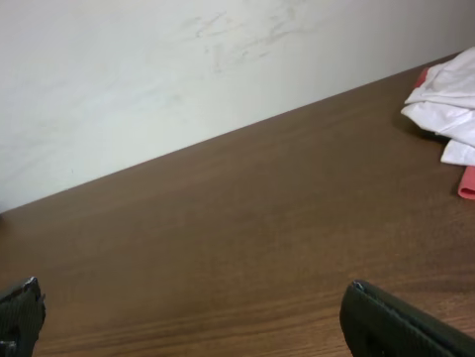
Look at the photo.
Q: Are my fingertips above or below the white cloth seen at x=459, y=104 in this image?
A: Below
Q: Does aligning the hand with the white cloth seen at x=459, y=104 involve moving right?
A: Yes
